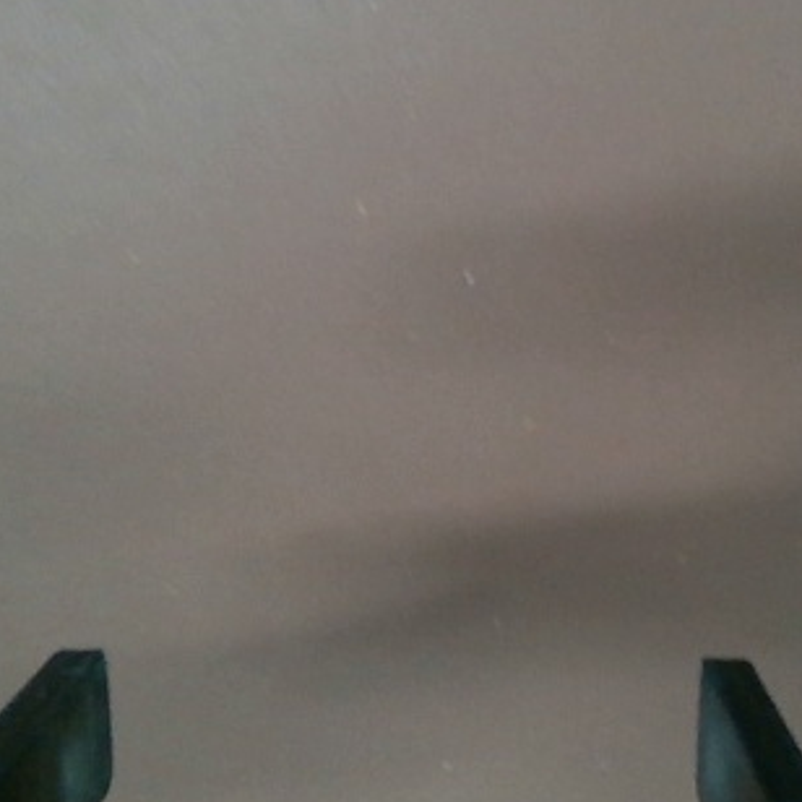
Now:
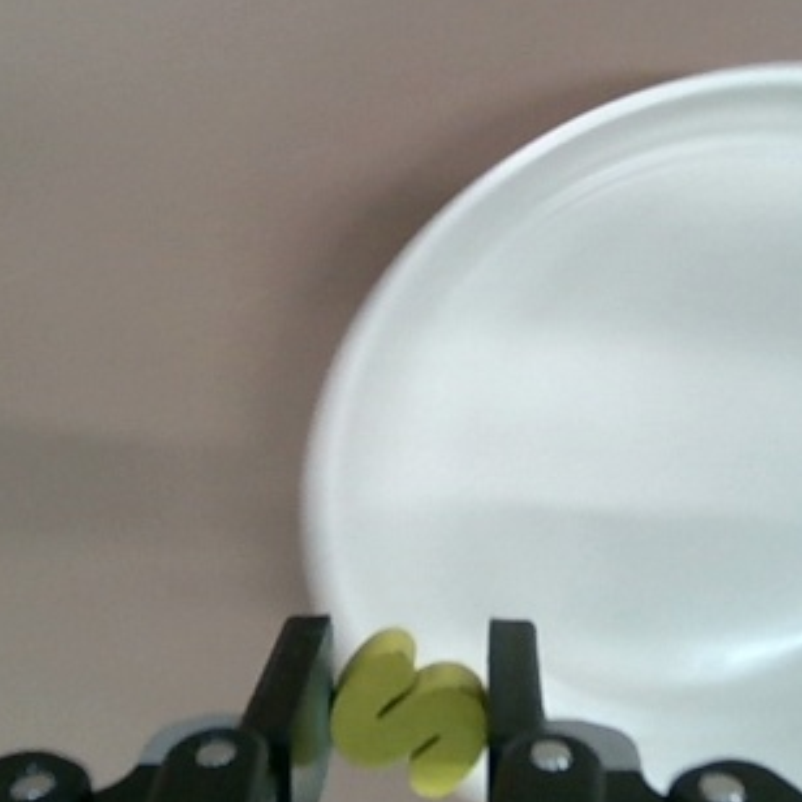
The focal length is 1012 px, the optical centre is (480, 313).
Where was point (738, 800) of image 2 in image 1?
on the gripper
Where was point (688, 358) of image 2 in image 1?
out of view
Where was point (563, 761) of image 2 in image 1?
on the gripper
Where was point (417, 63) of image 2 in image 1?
out of view
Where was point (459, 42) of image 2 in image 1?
out of view
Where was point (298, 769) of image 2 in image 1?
on the gripper
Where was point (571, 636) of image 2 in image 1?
out of view
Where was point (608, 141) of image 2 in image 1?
out of view
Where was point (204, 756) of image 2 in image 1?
on the gripper
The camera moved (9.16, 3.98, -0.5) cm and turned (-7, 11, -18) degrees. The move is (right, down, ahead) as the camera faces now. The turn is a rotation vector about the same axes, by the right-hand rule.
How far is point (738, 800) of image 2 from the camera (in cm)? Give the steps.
Match in image 1: it moves with the camera, so can't triangulate
Depth by eye ≈ 10.6 cm
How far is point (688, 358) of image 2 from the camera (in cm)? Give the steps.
Match in image 1: out of view, so can't triangulate
Depth by eye ≈ 24.0 cm
